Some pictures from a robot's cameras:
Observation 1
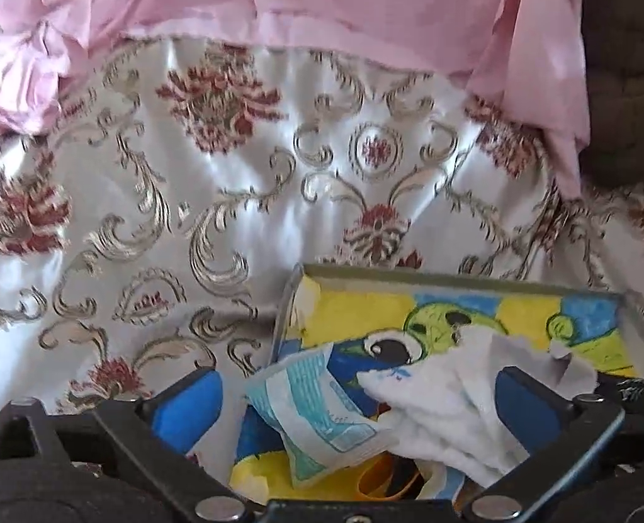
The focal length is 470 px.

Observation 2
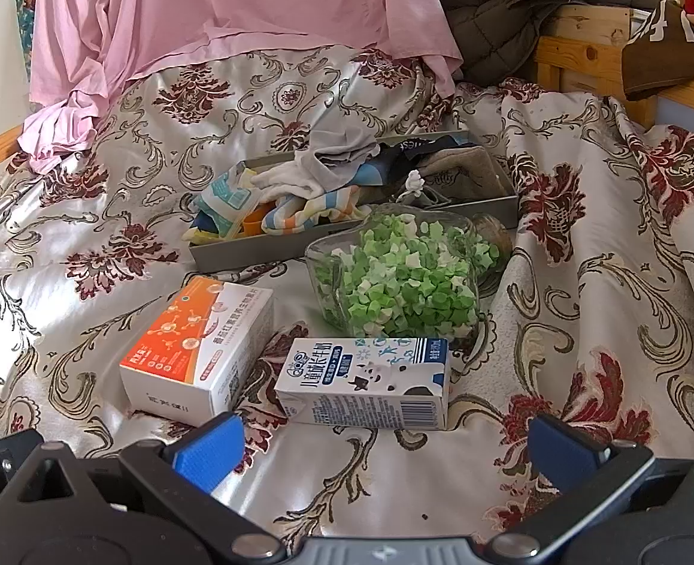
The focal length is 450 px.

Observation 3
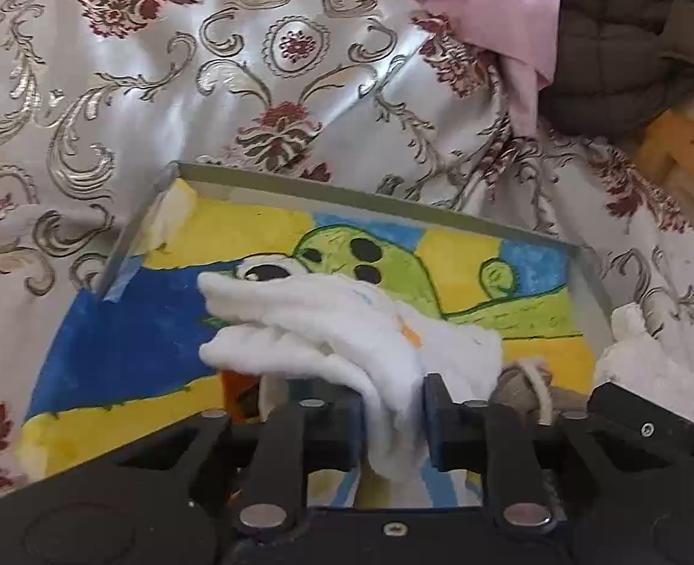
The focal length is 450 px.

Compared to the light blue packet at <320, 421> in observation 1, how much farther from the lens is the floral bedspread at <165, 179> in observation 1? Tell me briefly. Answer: Close to 7.5 in.
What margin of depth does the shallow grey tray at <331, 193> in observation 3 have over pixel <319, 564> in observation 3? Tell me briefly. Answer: Just about 11.5 in.
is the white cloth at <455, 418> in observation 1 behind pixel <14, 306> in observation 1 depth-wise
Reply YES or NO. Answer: NO
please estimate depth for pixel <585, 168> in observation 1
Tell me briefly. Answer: That's 25.2 in.
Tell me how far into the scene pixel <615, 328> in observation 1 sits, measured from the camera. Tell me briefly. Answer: Roughly 16.8 in from the viewpoint.
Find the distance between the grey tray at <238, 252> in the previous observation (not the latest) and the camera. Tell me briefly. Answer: Maybe 18.4 in.
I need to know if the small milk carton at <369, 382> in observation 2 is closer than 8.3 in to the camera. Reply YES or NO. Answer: NO
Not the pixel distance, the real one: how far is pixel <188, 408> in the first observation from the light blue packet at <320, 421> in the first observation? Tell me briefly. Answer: Close to 6.6 in.
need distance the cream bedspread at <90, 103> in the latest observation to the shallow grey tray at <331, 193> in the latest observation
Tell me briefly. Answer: Straight line: 8.4 in.
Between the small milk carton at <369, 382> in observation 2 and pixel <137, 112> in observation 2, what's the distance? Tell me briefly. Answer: The distance is about 30.0 in.
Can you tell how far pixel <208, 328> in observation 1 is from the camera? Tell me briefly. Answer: Pixel <208, 328> in observation 1 sits about 15.6 in away.
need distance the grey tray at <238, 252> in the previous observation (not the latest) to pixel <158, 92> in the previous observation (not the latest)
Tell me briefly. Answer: Somewhere around 21.3 in.
